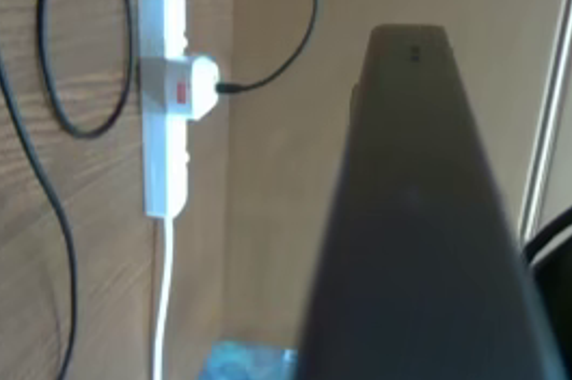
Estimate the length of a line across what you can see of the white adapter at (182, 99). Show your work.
Real span: about 6.3 cm
Edges: (143, 101), (216, 98)
Span in pixels = sqrt((216 - 143)^2 + (101 - 98)^2) = 73 px
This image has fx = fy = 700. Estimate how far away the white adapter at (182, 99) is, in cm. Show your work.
Distance = focal length * real span / span in pixels = 700 * 6.3 / 73 = 60.4 cm
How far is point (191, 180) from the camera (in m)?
0.800
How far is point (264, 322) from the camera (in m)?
1.091
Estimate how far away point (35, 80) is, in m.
0.424
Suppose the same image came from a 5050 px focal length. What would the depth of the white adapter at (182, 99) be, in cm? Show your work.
Distance = focal length * real span / span in pixels = 5050 * 6.3 / 73 = 435.8 cm
